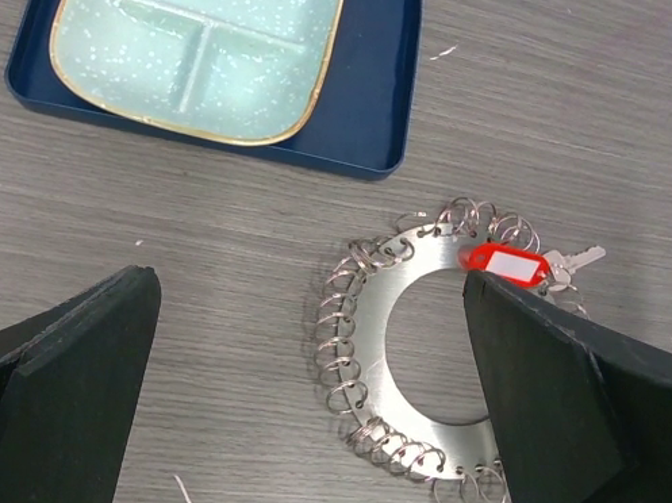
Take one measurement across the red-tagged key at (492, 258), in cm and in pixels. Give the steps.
True size: about 5.2 cm
Edges: (462, 250), (547, 275)
Apparent size = sqrt((547 - 462)^2 + (275 - 250)^2) = 89 px
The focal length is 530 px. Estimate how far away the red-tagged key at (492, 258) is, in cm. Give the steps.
Distance from the camera = focal length * true size / apparent size = 530 * 5.2 / 89 = 31.0 cm
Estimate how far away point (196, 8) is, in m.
0.29
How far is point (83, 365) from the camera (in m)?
0.10
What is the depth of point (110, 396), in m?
0.12
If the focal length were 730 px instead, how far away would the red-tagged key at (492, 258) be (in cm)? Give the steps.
Distance from the camera = focal length * true size / apparent size = 730 * 5.2 / 89 = 42.7 cm
